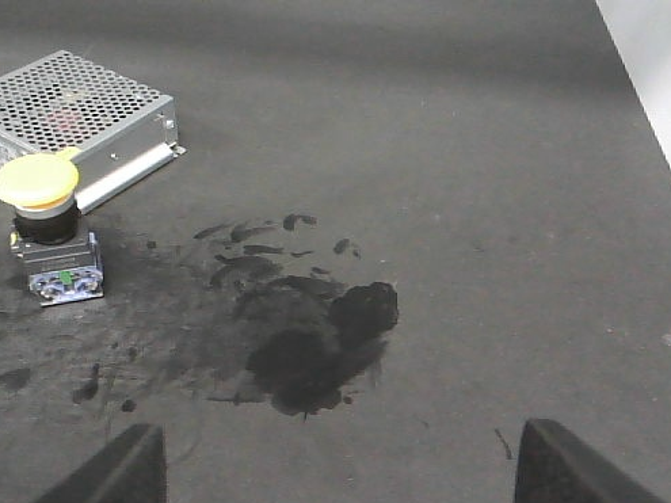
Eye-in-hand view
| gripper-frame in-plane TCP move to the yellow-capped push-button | 14.4 centimeters left; 0.9 centimeters up |
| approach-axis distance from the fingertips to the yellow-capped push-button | 22.3 centimeters |
